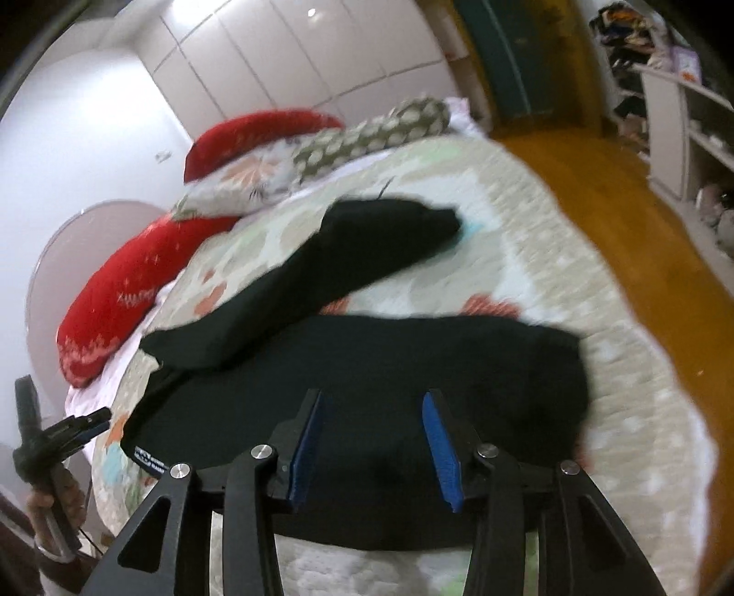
| less depth (the surface at (354, 428) vs the surface at (174, 483)) | the surface at (174, 483) |
| less depth (the surface at (192, 150) vs the surface at (196, 477)) | the surface at (196, 477) |
| less depth (the surface at (498, 226) vs the surface at (292, 452)) | the surface at (292, 452) |
| the surface at (206, 349) range from camera | 277 mm |
| Euclidean distance the surface at (206, 349) to the surface at (174, 483) | 255 mm |
| range the surface at (354, 428) to the surface at (498, 226) | 239 mm |
